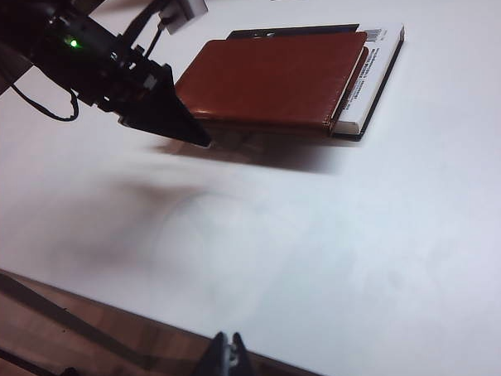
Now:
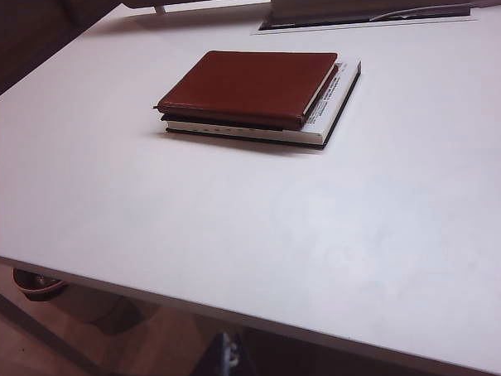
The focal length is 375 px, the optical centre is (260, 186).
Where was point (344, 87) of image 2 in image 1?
[385, 59]
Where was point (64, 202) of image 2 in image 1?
[71, 207]
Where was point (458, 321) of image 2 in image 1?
out of view
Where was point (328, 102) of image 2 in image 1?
[365, 80]
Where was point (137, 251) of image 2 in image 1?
[146, 268]
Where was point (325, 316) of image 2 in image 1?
[367, 366]
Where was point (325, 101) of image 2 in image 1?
[362, 79]
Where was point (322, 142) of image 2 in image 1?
[358, 132]
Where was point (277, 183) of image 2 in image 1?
[305, 184]
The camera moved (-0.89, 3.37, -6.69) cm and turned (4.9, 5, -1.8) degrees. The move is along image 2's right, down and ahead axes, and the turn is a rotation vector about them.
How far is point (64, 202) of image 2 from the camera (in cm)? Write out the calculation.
Match in image 1: (71, 207)
Lens distortion: small
Corrected for the turn = (71, 207) rotated by (-4.9, -5, 1.8) degrees = (25, 234)
Shift in x = 25 − 64 = -39 px
Pixels from centre = 25 − 260 = -235 px
Depth = (focal length × move right − pixels from centre × move ahead) ÷ shift = (375 × (-0.89) − (-235) × (-6.69)) ÷ (-39) = (-333.75 − 1572.15) ÷ (-39) = -1905.9 ÷ (-39) = 48.9 cm
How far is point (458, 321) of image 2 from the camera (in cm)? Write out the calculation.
Match in image 1: out of view, so can't triangulate
Depth ≈ 28.3 cm
